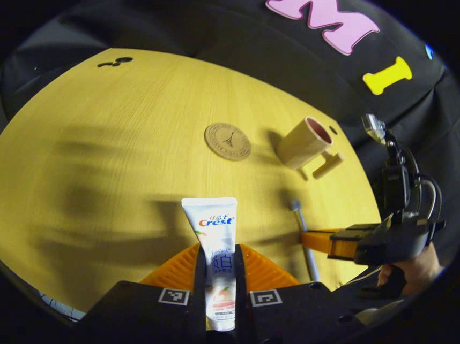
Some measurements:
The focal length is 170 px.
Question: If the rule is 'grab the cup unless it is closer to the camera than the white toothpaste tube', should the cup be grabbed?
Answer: Yes.

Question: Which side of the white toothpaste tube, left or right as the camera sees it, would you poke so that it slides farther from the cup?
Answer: Right.

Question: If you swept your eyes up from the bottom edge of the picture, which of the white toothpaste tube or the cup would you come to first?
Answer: The white toothpaste tube.

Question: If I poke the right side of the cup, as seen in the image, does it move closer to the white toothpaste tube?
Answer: Yes.

